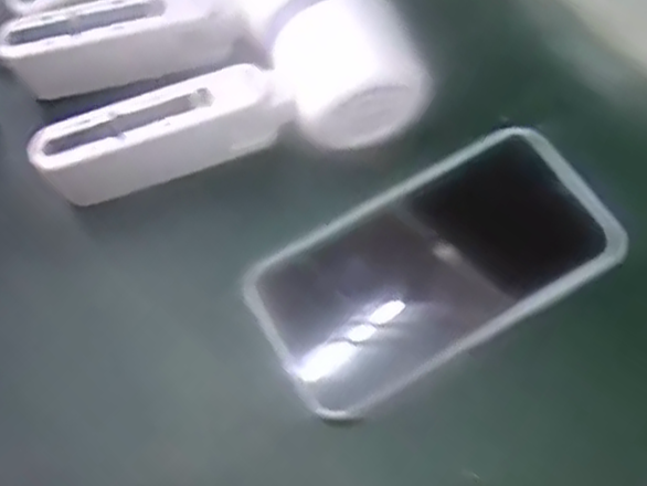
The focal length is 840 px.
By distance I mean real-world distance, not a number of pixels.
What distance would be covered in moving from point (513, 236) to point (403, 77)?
25.7cm

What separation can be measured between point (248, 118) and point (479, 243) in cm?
26.3

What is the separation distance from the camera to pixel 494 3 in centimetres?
39.7

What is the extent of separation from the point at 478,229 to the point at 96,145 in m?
0.300

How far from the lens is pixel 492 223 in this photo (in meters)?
0.566

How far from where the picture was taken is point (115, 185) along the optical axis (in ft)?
1.174

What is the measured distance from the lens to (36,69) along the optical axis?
36.0 cm

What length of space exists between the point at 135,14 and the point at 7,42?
0.060 meters

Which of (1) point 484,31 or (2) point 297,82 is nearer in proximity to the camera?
(2) point 297,82

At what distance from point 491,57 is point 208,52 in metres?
0.132

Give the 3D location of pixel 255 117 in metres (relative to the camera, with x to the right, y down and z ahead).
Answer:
(-0.029, -0.053, 0.352)

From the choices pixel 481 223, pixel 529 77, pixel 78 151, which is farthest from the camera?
pixel 481 223

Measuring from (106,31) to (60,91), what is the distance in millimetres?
39

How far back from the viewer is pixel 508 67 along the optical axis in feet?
1.285

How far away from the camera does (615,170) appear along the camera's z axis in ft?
1.233

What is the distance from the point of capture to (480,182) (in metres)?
0.550

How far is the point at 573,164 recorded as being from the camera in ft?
1.244

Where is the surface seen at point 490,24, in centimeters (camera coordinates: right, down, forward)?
(7.9, -10.3, 39.5)

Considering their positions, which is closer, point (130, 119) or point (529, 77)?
point (130, 119)

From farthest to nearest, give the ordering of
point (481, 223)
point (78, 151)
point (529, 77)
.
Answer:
point (481, 223)
point (529, 77)
point (78, 151)

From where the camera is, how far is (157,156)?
0.352 metres

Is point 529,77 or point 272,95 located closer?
point 272,95

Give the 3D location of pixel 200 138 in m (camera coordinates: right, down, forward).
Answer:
(-0.053, -0.045, 0.354)
